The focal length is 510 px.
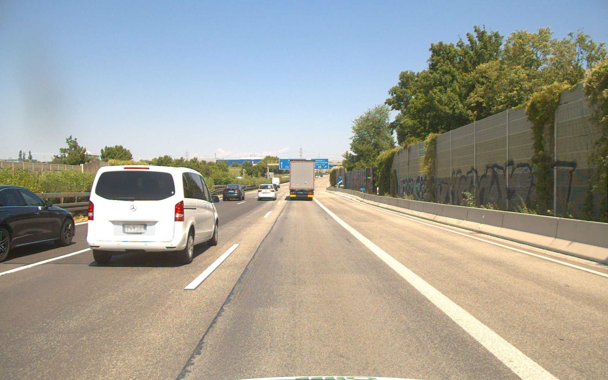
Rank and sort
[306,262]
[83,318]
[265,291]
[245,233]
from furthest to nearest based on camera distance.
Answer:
[245,233] → [306,262] → [265,291] → [83,318]

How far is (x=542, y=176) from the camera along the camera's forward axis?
58.4 feet

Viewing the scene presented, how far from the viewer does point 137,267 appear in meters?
9.52

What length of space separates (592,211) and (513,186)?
6.13 m

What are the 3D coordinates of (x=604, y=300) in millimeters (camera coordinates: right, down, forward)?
(4110, 1504, 7114)

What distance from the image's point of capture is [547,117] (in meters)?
17.7

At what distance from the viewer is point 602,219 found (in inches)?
529

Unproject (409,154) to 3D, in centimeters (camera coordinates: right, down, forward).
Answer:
(798, -246, 4056)

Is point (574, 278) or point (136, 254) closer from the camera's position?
point (136, 254)

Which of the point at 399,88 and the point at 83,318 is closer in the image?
the point at 83,318

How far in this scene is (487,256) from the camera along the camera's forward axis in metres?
11.7

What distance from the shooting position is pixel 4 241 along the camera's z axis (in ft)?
33.4

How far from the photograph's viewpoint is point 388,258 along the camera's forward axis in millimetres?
11092

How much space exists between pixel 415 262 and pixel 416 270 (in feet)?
3.49

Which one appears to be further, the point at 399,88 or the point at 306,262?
the point at 399,88

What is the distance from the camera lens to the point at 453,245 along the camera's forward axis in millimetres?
13725

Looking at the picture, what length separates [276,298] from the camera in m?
7.02

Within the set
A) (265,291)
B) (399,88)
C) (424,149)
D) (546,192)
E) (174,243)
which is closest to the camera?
(265,291)

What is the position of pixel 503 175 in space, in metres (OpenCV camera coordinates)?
(8.34, -0.44, 21.89)

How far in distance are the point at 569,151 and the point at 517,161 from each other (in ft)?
13.1

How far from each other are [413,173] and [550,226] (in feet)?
84.8

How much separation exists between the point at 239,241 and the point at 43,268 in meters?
5.54

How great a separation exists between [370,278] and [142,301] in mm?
3704
